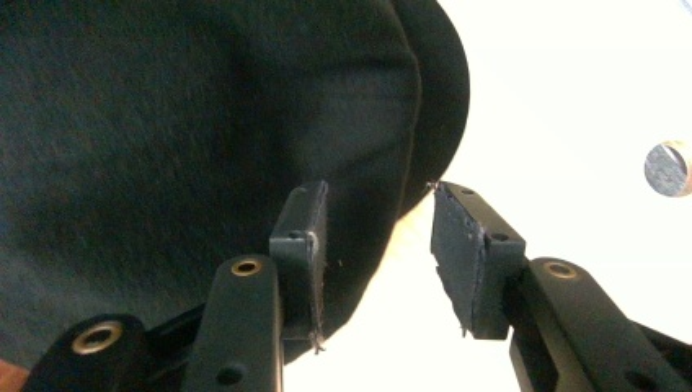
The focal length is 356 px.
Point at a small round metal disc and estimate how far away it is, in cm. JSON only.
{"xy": [668, 167], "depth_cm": 30.7}
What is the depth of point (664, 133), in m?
0.308
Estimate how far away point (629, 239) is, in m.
0.306
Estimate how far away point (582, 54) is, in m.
0.310
